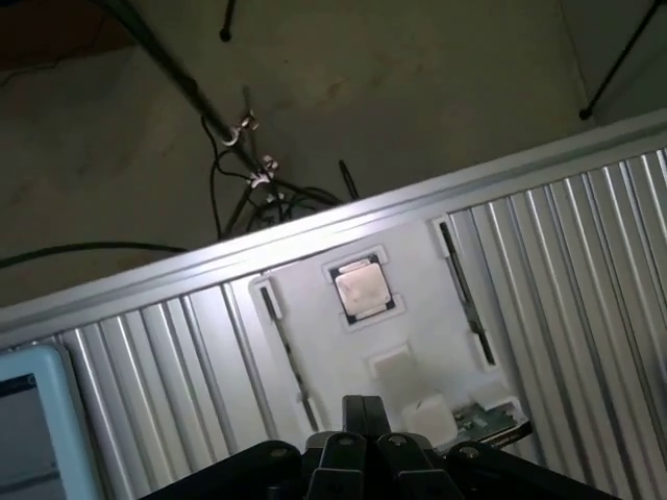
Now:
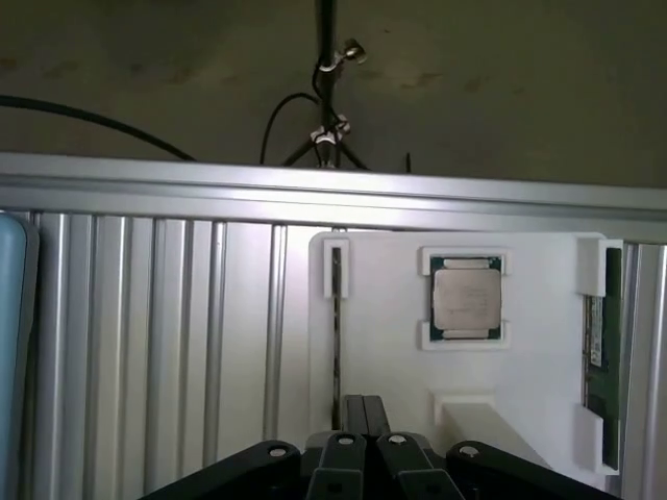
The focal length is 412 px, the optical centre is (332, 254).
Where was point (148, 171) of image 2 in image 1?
[123, 279]
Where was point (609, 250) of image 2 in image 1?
[441, 224]
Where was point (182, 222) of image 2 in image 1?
[159, 305]
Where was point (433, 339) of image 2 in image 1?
[350, 323]
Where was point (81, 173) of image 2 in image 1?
[79, 297]
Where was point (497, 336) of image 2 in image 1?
[393, 306]
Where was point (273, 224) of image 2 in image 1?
[220, 284]
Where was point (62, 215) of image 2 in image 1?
[76, 329]
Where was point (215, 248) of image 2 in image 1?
[188, 314]
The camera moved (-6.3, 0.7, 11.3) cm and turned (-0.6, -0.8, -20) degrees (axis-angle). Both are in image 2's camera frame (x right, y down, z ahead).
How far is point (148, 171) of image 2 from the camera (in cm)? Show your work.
Same point in image 1: (123, 279)
Lens distortion: small
With the camera's turn undone = (123, 279) rotated by (0.6, 0.8, 20) degrees = (135, 203)
Shift in y = 203 − 171 = 32 px
Pixels from centre = 203 − 254 = -51 px
Depth = (focal length × move down − pixels from centre × move ahead) / shift = (412 × 0.7 − (-51) × 11.3) / 32 = (288.4 − (-576.3)) / 32 = 864.7 / 32 = 27.0 cm
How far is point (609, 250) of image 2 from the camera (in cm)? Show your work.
Same point in image 1: (441, 224)
Lens distortion: small
With the camera's turn undone = (441, 224) rotated by (0.6, 0.8, 20) degrees = (452, 260)
Shift in x = 452 − 609 = -157 px
Pixels from centre = 452 − 332 = 120 px
Depth = (focal length × move right − pixels from centre × move ahead) / shift = (412 × (-6.3) − 120 × 11.3) / (-157) = (-2595.6 − 1356) / (-157) = -3951.6 / (-157) = 25.2 cm
